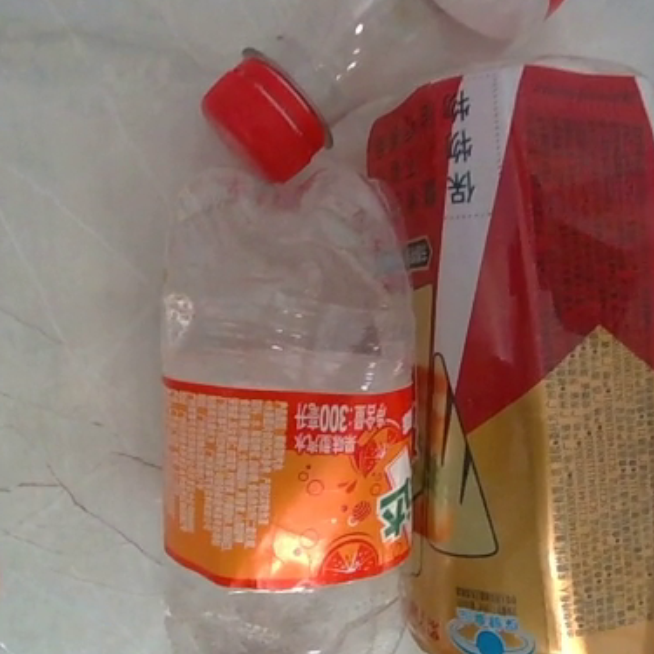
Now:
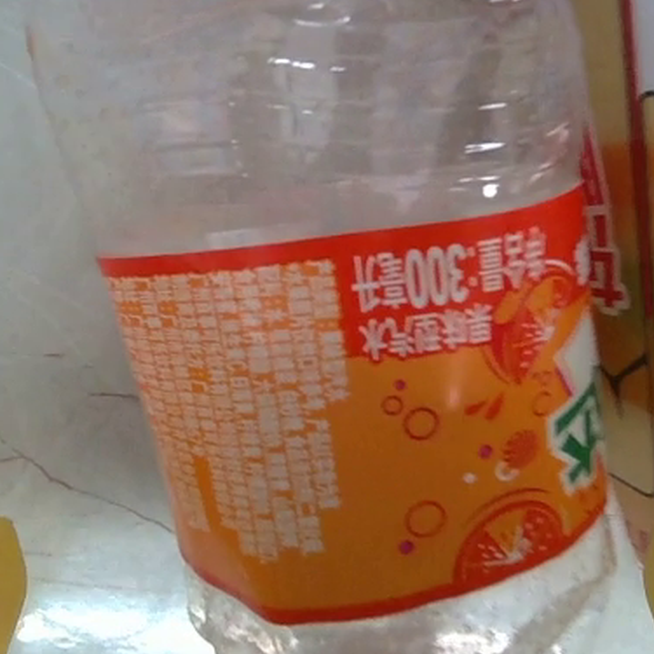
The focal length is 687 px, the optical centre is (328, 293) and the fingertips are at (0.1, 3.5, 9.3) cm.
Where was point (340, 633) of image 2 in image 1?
[254, 597]
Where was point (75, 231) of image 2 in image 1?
[129, 352]
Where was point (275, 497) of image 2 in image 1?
[236, 515]
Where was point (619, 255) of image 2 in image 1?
[418, 430]
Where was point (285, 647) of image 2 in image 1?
[222, 602]
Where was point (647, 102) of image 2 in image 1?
[436, 357]
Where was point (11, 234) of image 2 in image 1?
[90, 346]
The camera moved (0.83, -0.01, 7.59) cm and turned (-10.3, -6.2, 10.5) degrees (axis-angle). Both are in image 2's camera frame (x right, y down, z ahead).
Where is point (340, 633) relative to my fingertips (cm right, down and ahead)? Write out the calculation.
Same point in image 1: (254, 597)
Lens distortion: small
With the camera's turn undone = (254, 597) rotated by (10.3, 6.2, -10.5) degrees = (373, 460)
Shift in y = 460 - 633 = -173 px
Pixels from centre = 460 - 293 = 167 px
Depth = (focal length × move down - pixels from centre × move ahead) / shift = (687 × (-0.01) - 167 × 7.59) / (-173) = (-6.87 - 1267.53) / (-173) = -1274.4 / (-173) = 7.4 cm
Right of the camera = (x - centre x) × depth / focal length = (340 - 328) × 7.4 / 687 = 0.1 cm
Down from the camera = (y - centre y) × depth / focal length = (633 - 293) × 7.4 / 687 = 3.7 cm
Offset = (right, down, depth) - fingertips = (0.1, 3.7, 7.4) - (0.1, 3.5, 9.3) = (0.0, 0.2, -1.9) cm
Between the fingers? yes
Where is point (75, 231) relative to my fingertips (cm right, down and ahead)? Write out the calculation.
Same point in image 1: (129, 352)
Lens distortion: small
With the camera's turn undone = (129, 352) rotated by (10.3, 6.2, -10.5) degrees = (210, 256)
Shift in x = 210 - 75 = 135 px
Pixels from centre = 210 - 328 = -118 px
Depth = (focal length × move right - pixels from centre × move ahead) / shift = (687 × 0.83 - (-118) × 7.59) / 135 = (570.21 - (-895.62)) / 135 = 1465.83 / 135 = 10.9 cm
Right of the camera = (x - centre x) × depth / focal length = (75 - 328) × 10.9 / 687 = -4.0 cm
Down from the camera = (y - centre y) × depth / focal length = (231 - 293) × 10.9 / 687 = -1.0 cm
Offset = (right, down, depth) - fingertips = (-4.0, -1.0, 10.9) - (0.1, 3.5, 9.3) = (-4.1, -4.5, 1.6) cm
Between the fingers? no
